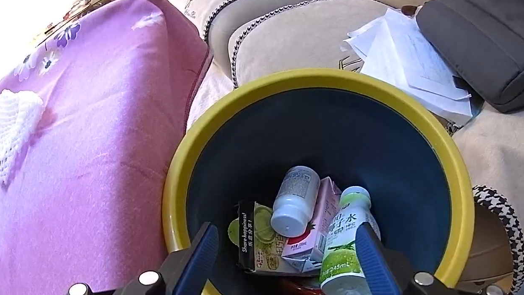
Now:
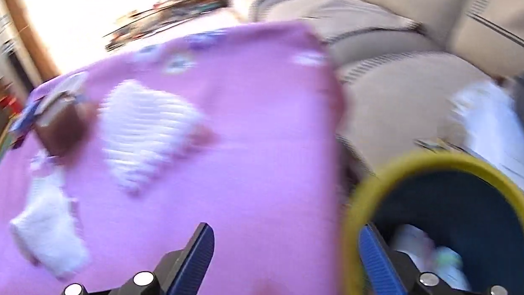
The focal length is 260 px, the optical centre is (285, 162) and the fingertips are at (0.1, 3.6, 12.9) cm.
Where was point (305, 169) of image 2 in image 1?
[104, 120]
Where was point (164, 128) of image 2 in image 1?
[18, 123]
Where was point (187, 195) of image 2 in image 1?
[30, 174]
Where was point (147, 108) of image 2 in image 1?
[13, 111]
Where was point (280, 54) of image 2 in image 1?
[124, 25]
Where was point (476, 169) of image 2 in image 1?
[342, 81]
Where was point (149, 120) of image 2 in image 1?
[11, 120]
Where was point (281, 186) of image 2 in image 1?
[88, 143]
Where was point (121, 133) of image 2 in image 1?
out of view
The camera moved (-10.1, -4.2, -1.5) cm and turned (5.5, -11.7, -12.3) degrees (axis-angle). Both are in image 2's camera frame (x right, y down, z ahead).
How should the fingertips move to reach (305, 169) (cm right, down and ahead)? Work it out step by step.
Match in image 1: (104, 120)
Lens distortion: too large to triangulate
Depth by eye ≈ 19.5 cm
Right of the camera = (x − centre x) × depth / focal length = (305 − 285) × 19.5 / 260 = 1.5 cm
Down from the camera = (y − centre y) × depth / focal length = (169 − 162) × 19.5 / 260 = 0.5 cm
Offset = (right, down, depth) − fingertips = (1.5, 0.5, 19.5) − (0.1, 3.6, 12.9) = (1.4, -3.1, 6.6) cm
Would the fingertips close on that exact spot? no
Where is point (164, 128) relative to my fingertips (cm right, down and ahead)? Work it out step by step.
Match in image 1: (18, 123)
Lens distortion: too large to triangulate
Depth by eye ≈ 20.5 cm
Right of the camera ≈ -10.5 cm
Down from the camera ≈ -2.9 cm
Offset = (right, down, depth) − fingertips = (-10.5, -2.9, 20.5) − (0.1, 3.6, 12.9) = (-10.6, -6.5, 7.6) cm
Would the fingertips close on that exact spot? no
